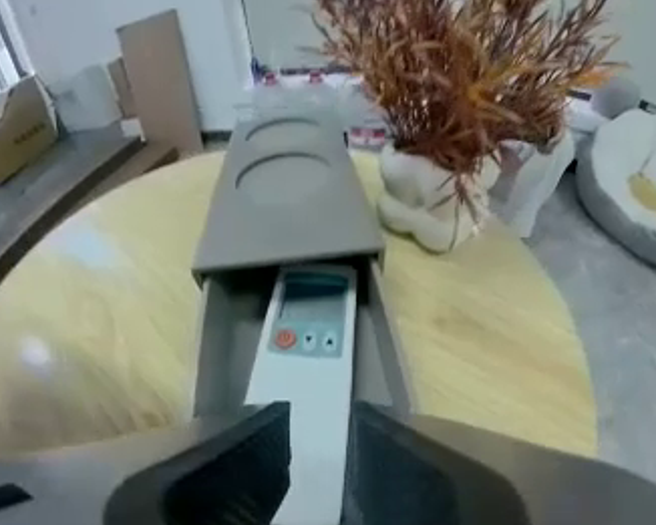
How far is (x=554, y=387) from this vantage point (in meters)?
0.177

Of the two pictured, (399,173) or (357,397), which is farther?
(399,173)

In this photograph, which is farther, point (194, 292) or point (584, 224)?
point (584, 224)

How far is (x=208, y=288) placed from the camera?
18.0 cm

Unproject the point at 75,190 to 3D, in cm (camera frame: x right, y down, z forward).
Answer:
(-165.3, -47.4, 162.5)

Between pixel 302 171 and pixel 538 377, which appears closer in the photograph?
pixel 538 377

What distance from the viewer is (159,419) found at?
183mm

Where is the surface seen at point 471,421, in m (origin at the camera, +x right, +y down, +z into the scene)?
(0.091, 0.100, 0.170)

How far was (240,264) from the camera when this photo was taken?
7.03 inches

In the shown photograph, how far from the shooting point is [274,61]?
6.003 feet

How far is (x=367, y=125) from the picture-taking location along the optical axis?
1601 mm

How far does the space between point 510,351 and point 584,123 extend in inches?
75.21

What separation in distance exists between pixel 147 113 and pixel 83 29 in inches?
38.34

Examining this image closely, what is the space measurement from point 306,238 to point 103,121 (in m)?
3.001

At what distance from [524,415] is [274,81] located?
195.1 cm

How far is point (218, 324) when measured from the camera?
0.187 metres

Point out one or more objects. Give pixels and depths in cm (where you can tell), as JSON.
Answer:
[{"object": "container", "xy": [286, 186], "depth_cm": 23.6}, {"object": "round wooden table", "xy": [81, 330], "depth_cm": 23.2}, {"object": "remote control", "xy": [302, 401], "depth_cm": 16.0}, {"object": "dried reddish plant", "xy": [459, 39]}]

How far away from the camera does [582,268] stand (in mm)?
1092
